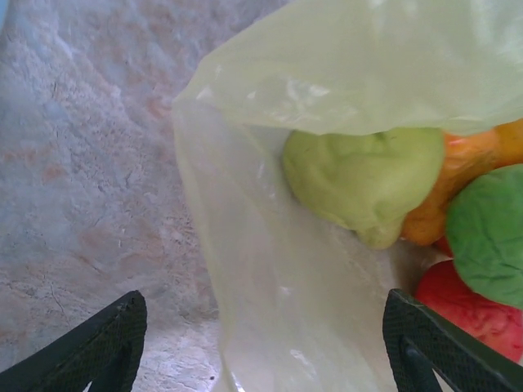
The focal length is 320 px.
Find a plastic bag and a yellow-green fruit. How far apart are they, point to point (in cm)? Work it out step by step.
Plastic bag: pixel (355, 67), depth ~ 8.4 cm
Yellow-green fruit: pixel (362, 183), depth ~ 13.0 cm
Gap across the image ~ 3.3 cm
Depth gap = 13.0 - 8.4 = 4.6 cm
Distance = sqrt(gap across the image**2 + depth gap**2) = sqrt(3.3**2 + 4.6**2) = 5.7 cm
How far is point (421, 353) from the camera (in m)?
0.074
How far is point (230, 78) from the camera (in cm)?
9.4
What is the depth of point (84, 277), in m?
0.120
